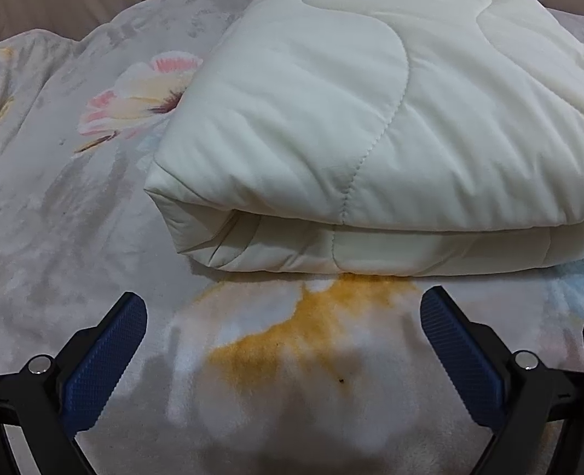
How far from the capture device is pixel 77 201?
240 millimetres

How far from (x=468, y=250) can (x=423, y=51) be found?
0.09 meters

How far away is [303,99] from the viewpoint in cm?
11.1

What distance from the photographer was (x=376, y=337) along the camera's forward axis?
0.459 feet

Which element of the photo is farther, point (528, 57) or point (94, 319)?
point (94, 319)

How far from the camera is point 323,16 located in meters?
0.12

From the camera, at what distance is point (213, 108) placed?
0.392 ft

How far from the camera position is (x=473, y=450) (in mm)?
97

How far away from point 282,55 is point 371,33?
0.124 ft

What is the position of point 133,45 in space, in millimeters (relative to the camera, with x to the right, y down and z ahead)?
(-243, -286, 413)

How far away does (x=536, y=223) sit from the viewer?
10.1cm

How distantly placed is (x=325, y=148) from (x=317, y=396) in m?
0.10

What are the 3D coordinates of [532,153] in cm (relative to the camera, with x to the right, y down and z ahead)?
(8.1, -2.5, 8.9)

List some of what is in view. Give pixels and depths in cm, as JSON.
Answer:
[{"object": "floral blanket", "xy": [25, 221], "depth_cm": 23.1}]

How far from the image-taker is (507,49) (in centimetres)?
9.7

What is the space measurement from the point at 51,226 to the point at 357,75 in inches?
9.80

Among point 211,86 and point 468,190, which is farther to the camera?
point 211,86

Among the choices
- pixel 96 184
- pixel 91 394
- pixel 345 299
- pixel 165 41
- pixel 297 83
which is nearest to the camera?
pixel 91 394
